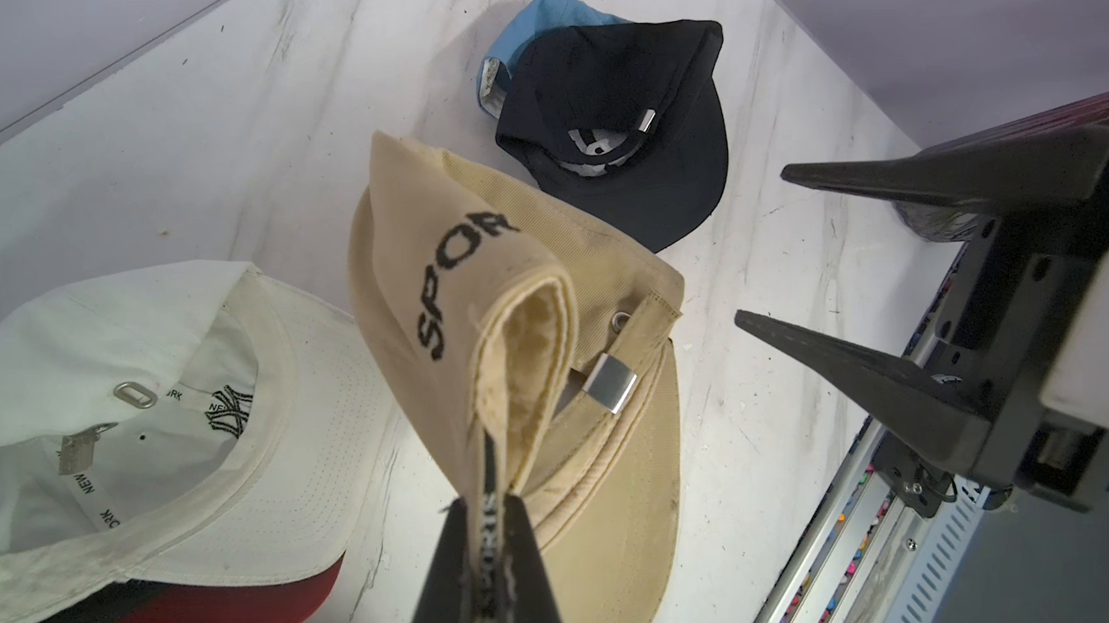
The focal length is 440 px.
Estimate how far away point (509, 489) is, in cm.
9.8
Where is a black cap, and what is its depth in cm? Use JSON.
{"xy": [619, 113], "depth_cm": 42.9}
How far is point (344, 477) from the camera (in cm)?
33.0
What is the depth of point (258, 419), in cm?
31.0
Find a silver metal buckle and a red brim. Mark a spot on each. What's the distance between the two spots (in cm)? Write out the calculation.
Silver metal buckle: at (612, 385), depth ~ 20.1 cm
Red brim: at (228, 614), depth ~ 24.4 cm
Difference across the image ~ 24.0 cm
Depth difference = 24.4 - 20.1 = 4.3 cm
Straight-line distance = sqrt(difference across the image**2 + depth difference**2) = sqrt(24.0**2 + 4.3**2) = 24.4 cm
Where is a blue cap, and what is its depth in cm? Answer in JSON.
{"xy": [551, 19], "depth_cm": 42.7}
